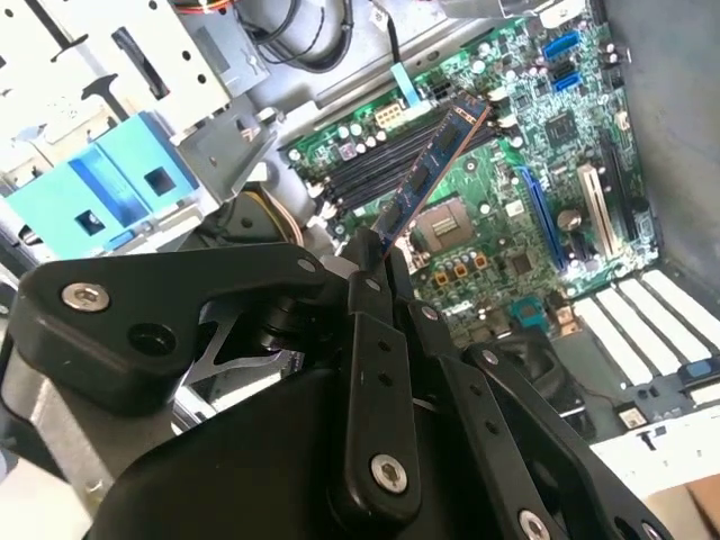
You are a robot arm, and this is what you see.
front-most of pixel (x=110, y=342), pixel (x=279, y=279): Pixel (x=110, y=342).
spatial distance pixel (x=63, y=86) to pixel (x=129, y=469): 0.193 m.
lens-to-pixel (x=457, y=138) distance: 0.139 m.
camera range to pixel (x=592, y=237): 0.380 m.
Euclidean distance pixel (x=235, y=120) to pixel (x=592, y=237): 0.303 m.
range pixel (x=110, y=342) to pixel (x=279, y=279): 0.041 m.
nearer to lens (pixel (x=63, y=86) / pixel (x=129, y=469)): Pixel (x=129, y=469).
